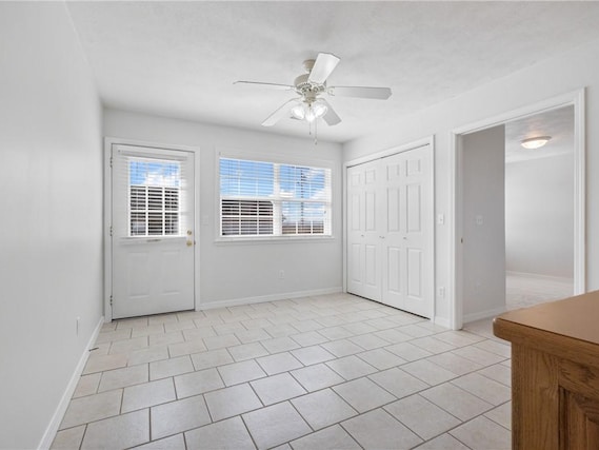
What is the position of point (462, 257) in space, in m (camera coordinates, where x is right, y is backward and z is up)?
(1.80, -3.45, -0.36)

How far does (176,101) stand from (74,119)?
1.35 metres

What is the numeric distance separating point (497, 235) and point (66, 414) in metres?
4.65

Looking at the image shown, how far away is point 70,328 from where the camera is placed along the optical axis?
197cm

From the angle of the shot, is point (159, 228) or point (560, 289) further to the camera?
point (560, 289)

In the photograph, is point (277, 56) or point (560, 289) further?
point (560, 289)

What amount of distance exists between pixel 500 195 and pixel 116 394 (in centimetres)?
458

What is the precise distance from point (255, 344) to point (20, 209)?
217cm

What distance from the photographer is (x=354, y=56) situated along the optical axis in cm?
245

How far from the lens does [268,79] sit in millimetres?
2803

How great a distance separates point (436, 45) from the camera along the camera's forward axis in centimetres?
235

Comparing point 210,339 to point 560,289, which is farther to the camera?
point 560,289

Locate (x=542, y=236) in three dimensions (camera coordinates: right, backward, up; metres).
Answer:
(5.09, -6.63, -0.24)

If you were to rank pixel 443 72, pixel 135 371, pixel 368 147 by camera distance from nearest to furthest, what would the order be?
pixel 135 371 < pixel 443 72 < pixel 368 147

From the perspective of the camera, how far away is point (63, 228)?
1.84m

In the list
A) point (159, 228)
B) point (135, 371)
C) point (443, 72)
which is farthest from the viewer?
point (159, 228)

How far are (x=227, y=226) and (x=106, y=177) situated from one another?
1.58 m

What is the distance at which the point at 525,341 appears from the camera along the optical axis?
1.91ft

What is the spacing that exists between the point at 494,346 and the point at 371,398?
65.0 inches

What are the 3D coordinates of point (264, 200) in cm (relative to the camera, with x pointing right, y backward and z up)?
(-53, -447, 36)

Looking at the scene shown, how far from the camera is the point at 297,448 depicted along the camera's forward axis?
155cm

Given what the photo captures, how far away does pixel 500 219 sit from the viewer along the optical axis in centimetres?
403

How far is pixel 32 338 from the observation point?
52.1 inches
